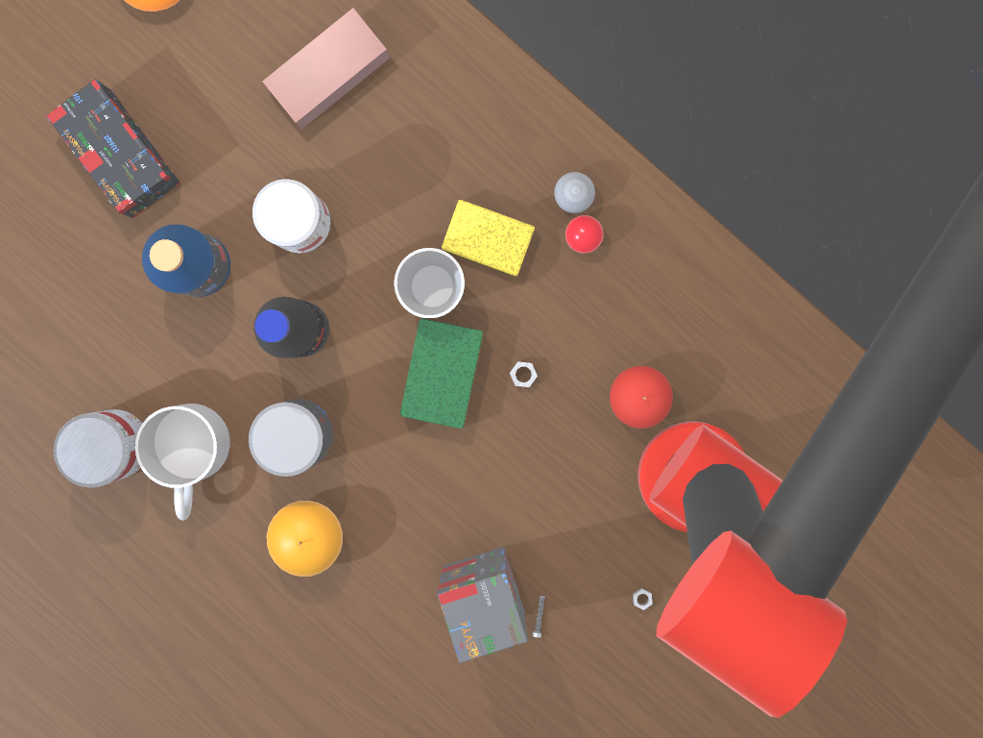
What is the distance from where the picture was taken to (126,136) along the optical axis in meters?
1.60

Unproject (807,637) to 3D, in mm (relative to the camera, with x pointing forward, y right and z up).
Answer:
(1033, 208, -176)

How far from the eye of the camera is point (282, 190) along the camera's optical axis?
1.55 m

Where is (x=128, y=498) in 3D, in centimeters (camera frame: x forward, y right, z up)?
(167.6, -38.7, -13.8)

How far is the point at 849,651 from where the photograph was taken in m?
1.68

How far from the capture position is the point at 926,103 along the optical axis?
2423 millimetres

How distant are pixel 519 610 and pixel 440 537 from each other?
0.18 meters

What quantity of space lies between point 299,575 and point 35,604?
0.968 ft

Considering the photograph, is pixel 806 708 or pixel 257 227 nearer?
pixel 257 227

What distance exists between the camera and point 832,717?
1.68m

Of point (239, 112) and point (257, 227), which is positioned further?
point (239, 112)

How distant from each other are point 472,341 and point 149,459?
35.7 cm

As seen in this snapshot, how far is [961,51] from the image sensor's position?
2422 millimetres

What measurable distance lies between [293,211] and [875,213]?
3.874ft

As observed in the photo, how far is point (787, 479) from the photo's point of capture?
3.574ft

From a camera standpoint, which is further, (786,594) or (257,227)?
(257,227)

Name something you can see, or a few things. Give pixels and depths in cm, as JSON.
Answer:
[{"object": "box", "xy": [112, 149], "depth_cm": 160.1}]

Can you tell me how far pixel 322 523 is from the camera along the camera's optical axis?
5.293 ft
